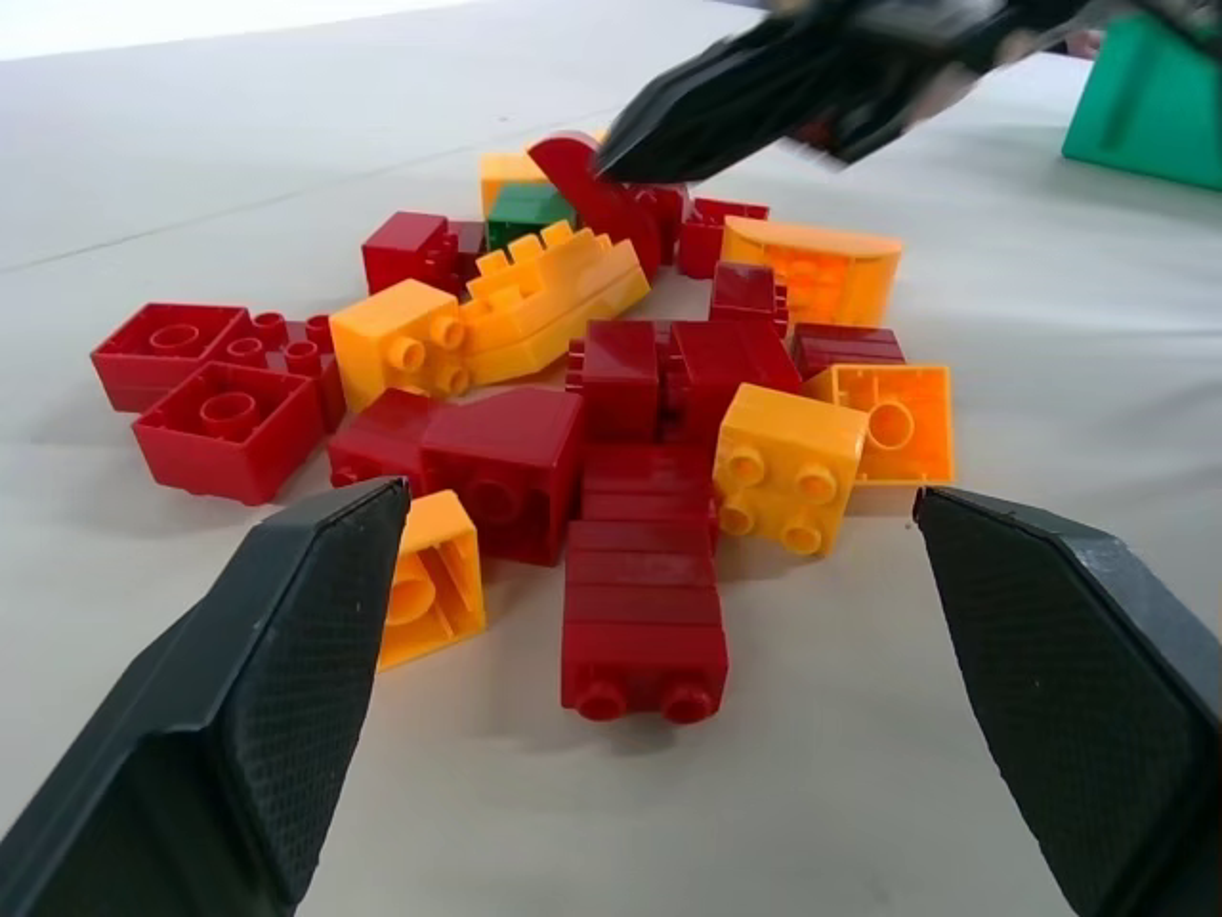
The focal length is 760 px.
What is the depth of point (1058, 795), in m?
0.07
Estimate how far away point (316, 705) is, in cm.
7.1
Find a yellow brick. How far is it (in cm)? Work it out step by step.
Position in the image: (787, 447)
Endpoints: (766, 537), (802, 398)
Span in the image = √((802 − 766)² + (537 − 398)²) = 144 px
Actual span ≈ 3.3 cm
Depth = focal length × actual span / span in the image = 760 × 3.3 / 144 = 17.4 cm
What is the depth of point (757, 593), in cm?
16.8
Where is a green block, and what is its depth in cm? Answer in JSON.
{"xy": [1148, 119], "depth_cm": 41.5}
